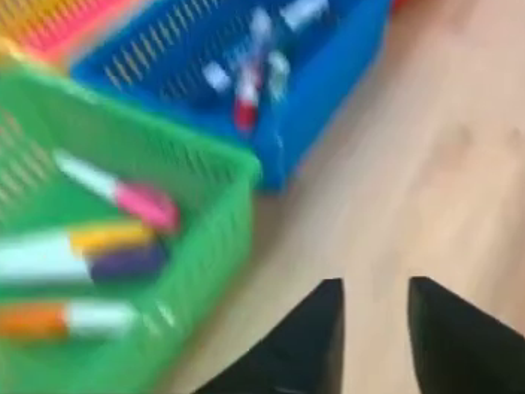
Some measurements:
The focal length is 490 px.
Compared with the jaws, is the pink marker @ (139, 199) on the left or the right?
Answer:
Left.
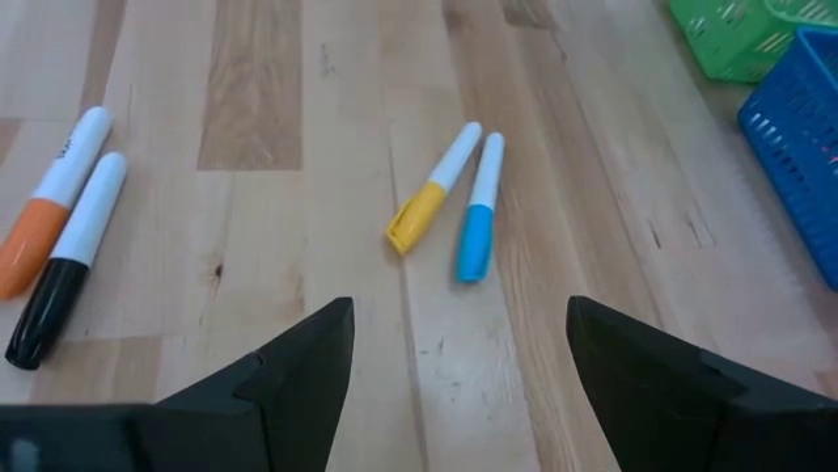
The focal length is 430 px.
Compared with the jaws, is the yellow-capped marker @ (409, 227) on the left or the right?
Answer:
Left.
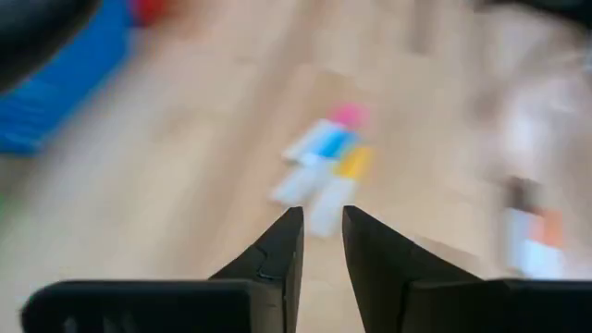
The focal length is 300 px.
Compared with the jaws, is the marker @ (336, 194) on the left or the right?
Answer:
Right.
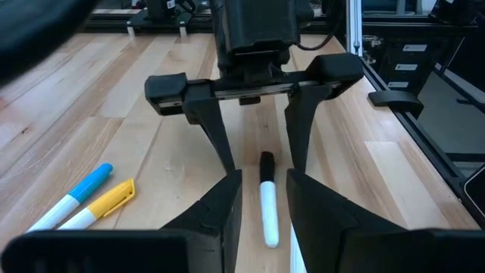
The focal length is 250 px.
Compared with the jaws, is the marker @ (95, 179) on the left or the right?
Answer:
Left.
